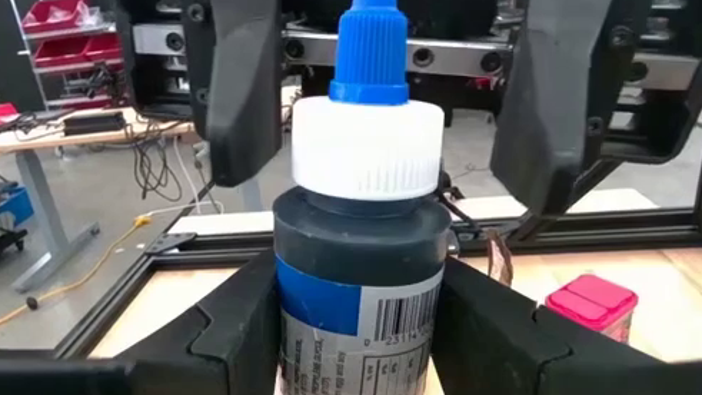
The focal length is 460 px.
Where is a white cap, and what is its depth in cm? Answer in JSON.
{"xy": [366, 146], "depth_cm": 7.7}
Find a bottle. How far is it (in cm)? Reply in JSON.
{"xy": [362, 222], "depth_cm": 8.2}
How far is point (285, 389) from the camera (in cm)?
9.4
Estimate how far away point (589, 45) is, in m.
0.10
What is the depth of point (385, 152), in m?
0.08
